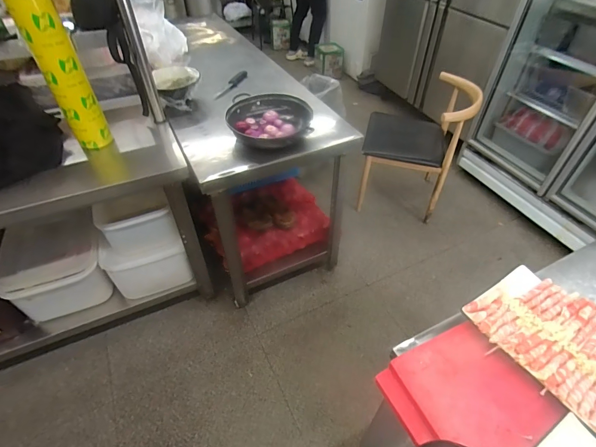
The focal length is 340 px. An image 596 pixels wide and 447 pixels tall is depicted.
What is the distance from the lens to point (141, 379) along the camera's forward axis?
1.366 m

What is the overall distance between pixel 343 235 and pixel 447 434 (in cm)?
137.8

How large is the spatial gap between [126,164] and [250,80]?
2.191 ft

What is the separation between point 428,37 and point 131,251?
7.571ft

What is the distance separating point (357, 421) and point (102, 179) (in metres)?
1.261

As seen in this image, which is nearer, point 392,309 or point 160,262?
point 160,262

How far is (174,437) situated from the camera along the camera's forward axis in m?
1.224

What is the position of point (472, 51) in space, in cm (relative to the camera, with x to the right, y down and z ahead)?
(125.4, -123.6, 241.9)

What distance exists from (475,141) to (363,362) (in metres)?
1.555

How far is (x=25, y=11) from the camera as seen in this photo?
2.844ft

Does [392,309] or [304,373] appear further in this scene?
[392,309]

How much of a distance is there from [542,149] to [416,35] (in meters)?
1.240

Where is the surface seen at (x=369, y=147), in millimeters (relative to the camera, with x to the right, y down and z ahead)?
(446, -470, 2091)

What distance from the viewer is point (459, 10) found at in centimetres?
208.0

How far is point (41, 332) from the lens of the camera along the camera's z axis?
54.32 inches

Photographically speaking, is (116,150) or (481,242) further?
(481,242)

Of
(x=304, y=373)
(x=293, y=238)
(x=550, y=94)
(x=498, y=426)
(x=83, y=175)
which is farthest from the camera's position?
(x=550, y=94)

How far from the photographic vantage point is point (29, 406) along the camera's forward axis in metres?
1.325

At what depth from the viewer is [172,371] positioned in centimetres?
138.7

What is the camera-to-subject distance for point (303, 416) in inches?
49.33

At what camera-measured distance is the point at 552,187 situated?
5.649ft

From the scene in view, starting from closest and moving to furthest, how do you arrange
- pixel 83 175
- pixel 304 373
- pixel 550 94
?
1. pixel 83 175
2. pixel 304 373
3. pixel 550 94

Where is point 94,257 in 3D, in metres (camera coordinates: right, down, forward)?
(-0.773, 0.133, 1.316)
